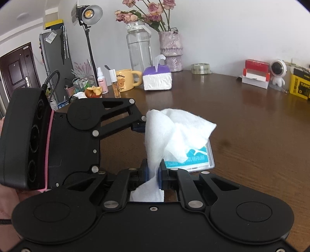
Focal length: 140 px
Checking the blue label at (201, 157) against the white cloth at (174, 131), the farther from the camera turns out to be the blue label.
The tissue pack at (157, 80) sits 476 millimetres from the camera.
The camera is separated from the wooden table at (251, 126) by 257 millimetres.
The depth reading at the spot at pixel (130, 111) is 177 millimetres.
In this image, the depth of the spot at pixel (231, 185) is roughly 69 millimetres.
